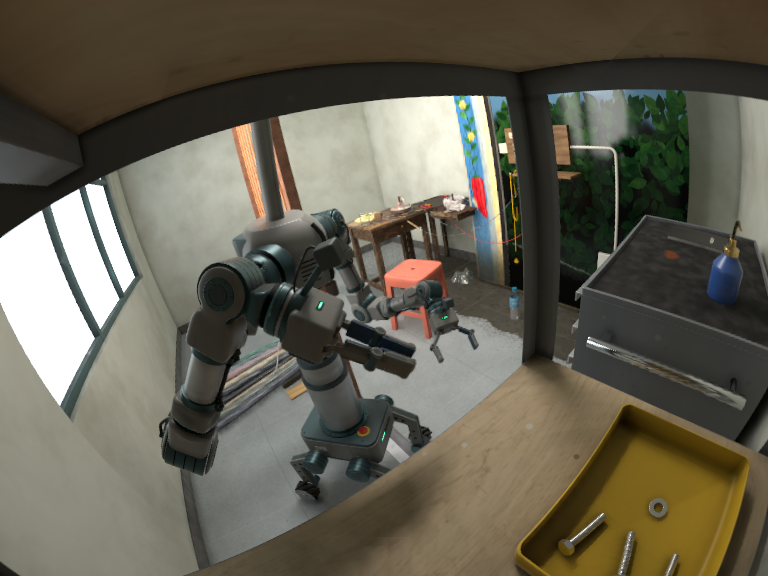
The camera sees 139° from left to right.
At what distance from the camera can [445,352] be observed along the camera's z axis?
200.5cm

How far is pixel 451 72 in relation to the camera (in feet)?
0.817

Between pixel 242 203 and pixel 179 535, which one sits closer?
pixel 179 535

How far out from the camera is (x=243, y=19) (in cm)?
8.8

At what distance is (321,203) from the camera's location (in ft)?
12.047

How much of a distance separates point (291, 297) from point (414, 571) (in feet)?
1.036

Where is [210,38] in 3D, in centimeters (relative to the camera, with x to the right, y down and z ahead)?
(-7.6, -10.9, 9.3)

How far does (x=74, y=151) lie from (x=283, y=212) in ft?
2.362

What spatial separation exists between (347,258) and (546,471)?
35.48 inches

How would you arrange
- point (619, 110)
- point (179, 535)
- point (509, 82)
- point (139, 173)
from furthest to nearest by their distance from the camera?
point (139, 173) → point (619, 110) → point (179, 535) → point (509, 82)

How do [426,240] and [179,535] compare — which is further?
[426,240]

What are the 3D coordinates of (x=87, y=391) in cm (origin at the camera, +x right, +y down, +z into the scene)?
(-113.9, 39.8, 79.4)

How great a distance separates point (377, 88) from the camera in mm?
216

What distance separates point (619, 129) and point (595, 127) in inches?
6.06

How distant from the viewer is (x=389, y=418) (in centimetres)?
116.2

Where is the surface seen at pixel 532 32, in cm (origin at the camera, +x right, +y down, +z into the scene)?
(10.4, -17.9, 15.4)

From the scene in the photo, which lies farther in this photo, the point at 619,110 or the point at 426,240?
the point at 426,240

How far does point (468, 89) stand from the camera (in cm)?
26.5

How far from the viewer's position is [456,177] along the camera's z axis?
2914 mm

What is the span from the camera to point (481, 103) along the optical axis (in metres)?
1.966

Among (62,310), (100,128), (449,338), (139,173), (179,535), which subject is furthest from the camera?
(139,173)

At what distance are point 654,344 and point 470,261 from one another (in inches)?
111.32

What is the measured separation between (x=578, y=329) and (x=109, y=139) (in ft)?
2.595
